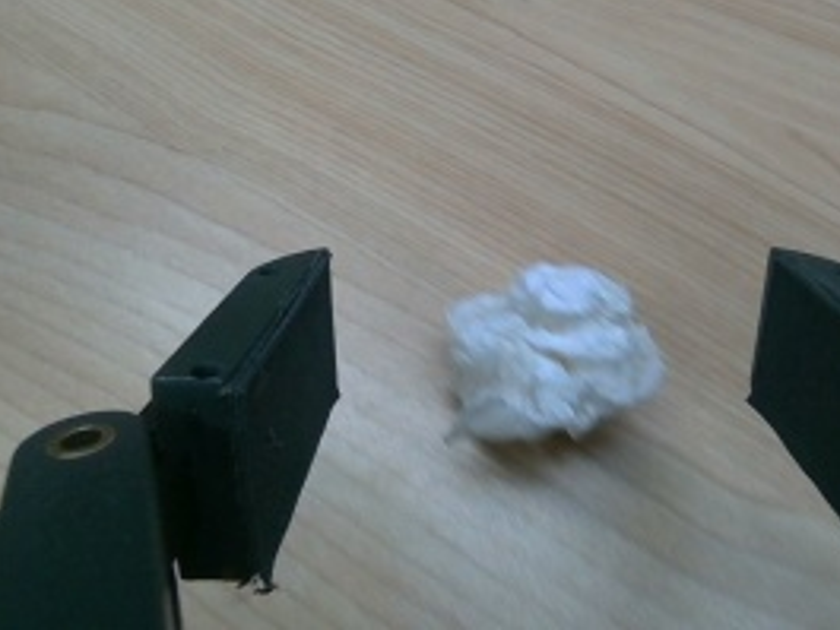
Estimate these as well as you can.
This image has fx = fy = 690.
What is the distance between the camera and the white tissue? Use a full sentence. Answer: The estimated depth of the white tissue from the camera is 4.9 in.
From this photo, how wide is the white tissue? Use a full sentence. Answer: For the white tissue, the width is 1.5 in.
